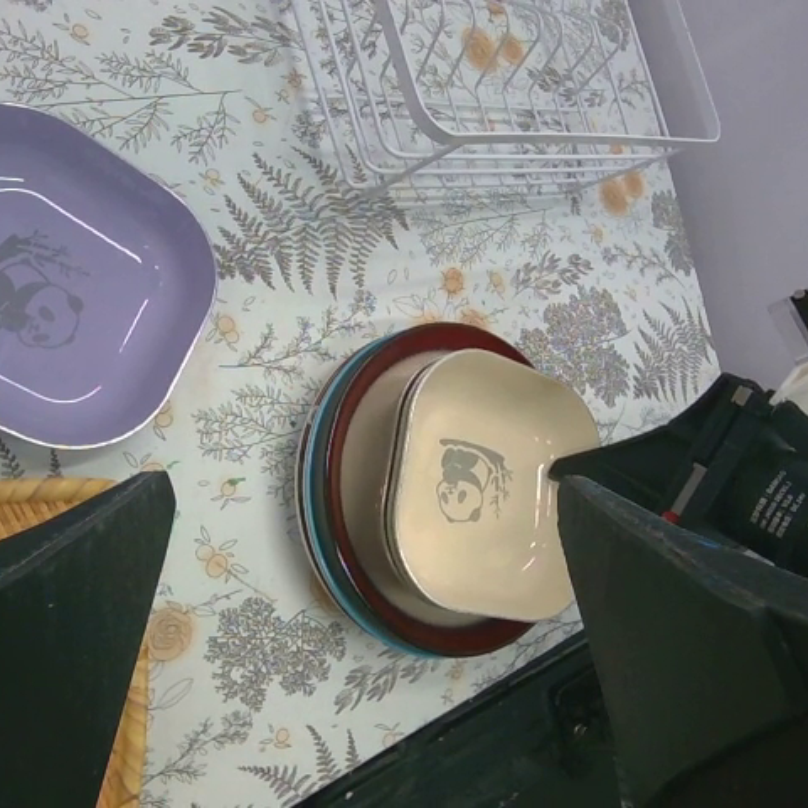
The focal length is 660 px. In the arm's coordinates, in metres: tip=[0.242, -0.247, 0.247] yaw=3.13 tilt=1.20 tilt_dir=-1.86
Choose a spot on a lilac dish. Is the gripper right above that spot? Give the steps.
Lilac dish: at (29, 281)
Going straight down, the gripper lands at: (104, 530)
Error right in the picture ~ -0.048 m
Error up in the picture ~ 0.119 m
Picture right, in the arm's axes = (cos(yaw), sin(yaw)) = (cos(3.13), sin(3.13)) = (-1.000, 0.012)
Picture up, in the arm's axes = (-sin(yaw), cos(yaw)) = (-0.012, -1.000)
Move = error right * picture right + error up * picture up = -0.048 * (-1.000, 0.012) + 0.119 * (-0.012, -1.000) = (0.047, -0.120) m
New position = tip + move = (0.242, -0.247) + (0.047, -0.120) = (0.289, -0.367) m
Length of the move = sqrt(0.047**2 + (-0.120)**2) = 0.129 m
Lined up (within 0.02 m)? 0.129 >= 0.02, so no
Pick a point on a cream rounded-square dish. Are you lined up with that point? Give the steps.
Cream rounded-square dish: at (485, 428)
Going straight down, the gripper lands at: (104, 530)
Error right in the picture ~ 0.205 m
Error up in the picture ~ 0.067 m
Picture right, in the arm's axes = (cos(yaw), sin(yaw)) = (cos(3.13), sin(3.13)) = (-1.000, 0.012)
Picture up, in the arm's axes = (-sin(yaw), cos(yaw)) = (-0.012, -1.000)
Move = error right * picture right + error up * picture up = 0.205 * (-1.000, 0.012) + 0.067 * (-0.012, -1.000) = (-0.206, -0.065) m
New position = tip + move = (0.242, -0.247) + (-0.206, -0.065) = (0.036, -0.312) m
Length of the move = sqrt((-0.206)**2 + (-0.065)**2) = 0.216 m
Lined up (within 0.02 m)? 0.216 >= 0.02, so no
